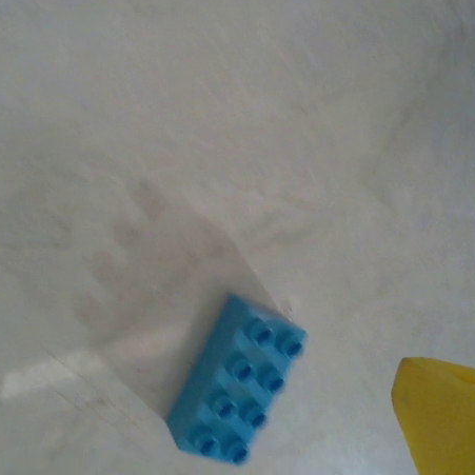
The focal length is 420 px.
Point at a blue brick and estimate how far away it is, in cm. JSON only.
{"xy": [237, 377], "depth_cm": 16.4}
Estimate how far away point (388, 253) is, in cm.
20.4
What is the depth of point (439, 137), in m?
0.203
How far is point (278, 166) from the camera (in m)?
0.177
